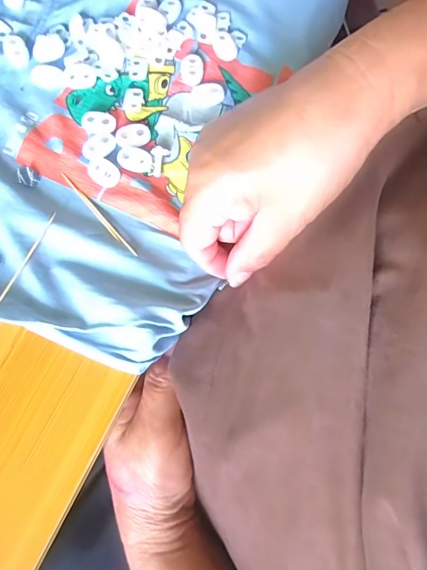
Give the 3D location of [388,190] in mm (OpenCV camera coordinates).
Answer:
(90, -49, 209)

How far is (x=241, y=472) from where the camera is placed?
0.196 metres

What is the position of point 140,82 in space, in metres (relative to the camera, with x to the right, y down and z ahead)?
(-0.050, -0.140, 0.271)

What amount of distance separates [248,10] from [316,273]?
0.712 ft

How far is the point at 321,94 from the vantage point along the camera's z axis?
0.166 meters

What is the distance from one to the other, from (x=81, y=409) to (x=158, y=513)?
0.070m

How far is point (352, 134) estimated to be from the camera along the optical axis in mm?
169

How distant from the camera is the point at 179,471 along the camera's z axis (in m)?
0.224

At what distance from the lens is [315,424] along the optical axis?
0.572 ft

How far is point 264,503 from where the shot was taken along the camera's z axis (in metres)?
0.195

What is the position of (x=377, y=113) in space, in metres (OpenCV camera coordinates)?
(0.068, -0.071, 0.168)

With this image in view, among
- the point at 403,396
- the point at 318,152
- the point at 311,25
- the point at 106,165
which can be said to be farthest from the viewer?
the point at 311,25

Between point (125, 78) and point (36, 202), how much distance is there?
109 millimetres

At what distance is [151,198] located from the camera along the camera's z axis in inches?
9.61

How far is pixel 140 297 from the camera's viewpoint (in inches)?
8.85

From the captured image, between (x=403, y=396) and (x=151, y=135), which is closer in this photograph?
(x=403, y=396)

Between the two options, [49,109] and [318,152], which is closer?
[318,152]

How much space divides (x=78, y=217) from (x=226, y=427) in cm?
14.9

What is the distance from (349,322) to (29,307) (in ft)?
0.560

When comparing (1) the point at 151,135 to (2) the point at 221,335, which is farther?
(1) the point at 151,135

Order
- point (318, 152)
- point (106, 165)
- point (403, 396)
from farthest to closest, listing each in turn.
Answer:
point (106, 165)
point (318, 152)
point (403, 396)

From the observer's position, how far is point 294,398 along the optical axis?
0.591 ft

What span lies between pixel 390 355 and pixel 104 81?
0.247m
